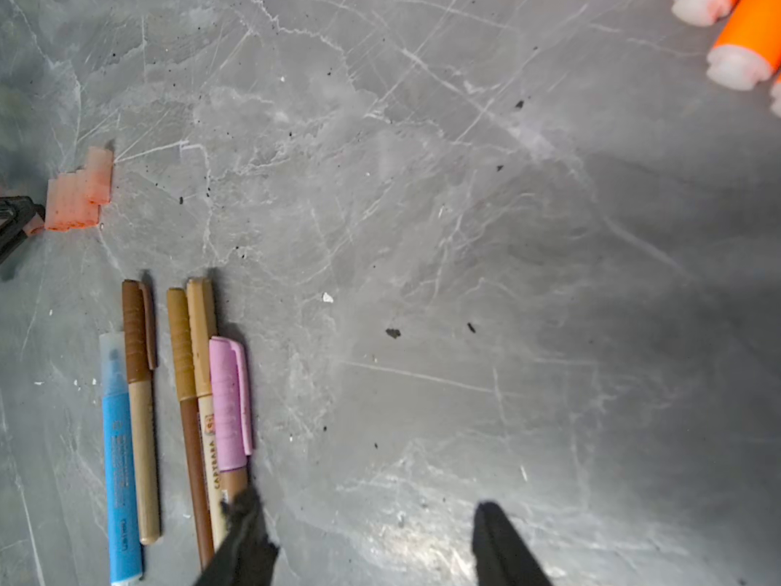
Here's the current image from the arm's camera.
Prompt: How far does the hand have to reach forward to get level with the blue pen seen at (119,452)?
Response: ~140mm

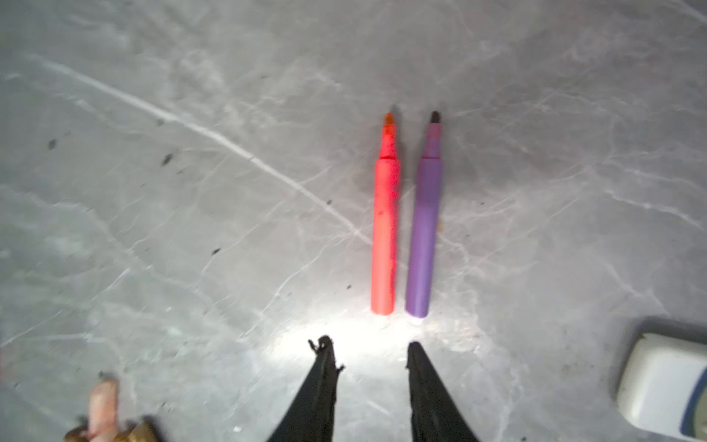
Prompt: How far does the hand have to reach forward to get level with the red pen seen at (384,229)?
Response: ~70mm

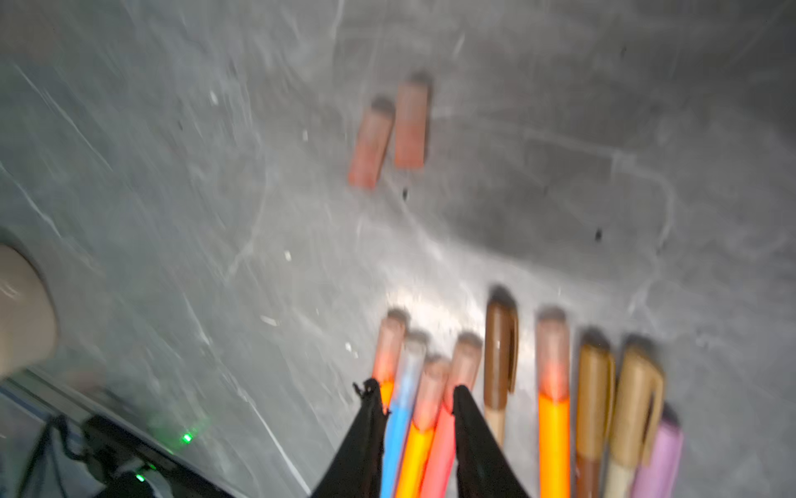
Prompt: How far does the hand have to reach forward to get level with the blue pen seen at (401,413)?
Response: ~50mm

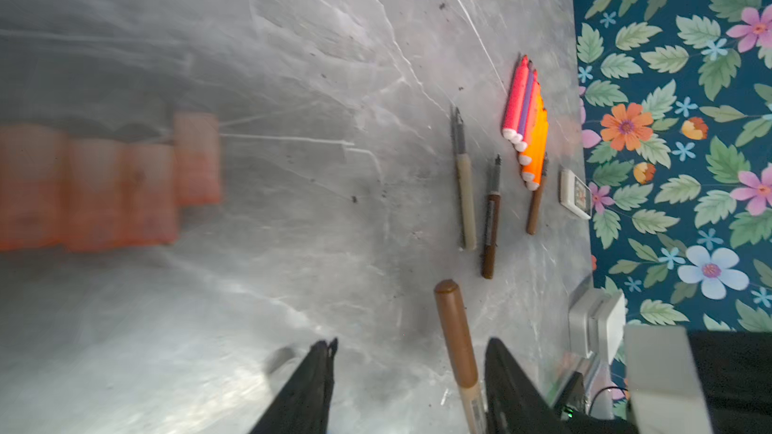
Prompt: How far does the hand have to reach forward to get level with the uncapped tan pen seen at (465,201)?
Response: ~188mm

